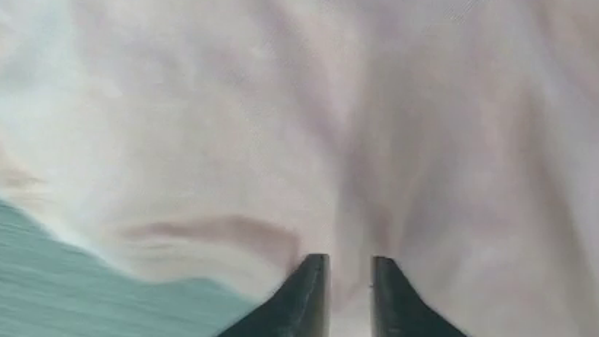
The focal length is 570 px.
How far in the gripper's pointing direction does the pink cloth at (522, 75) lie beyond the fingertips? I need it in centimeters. approx. 4 cm
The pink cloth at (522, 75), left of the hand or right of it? right
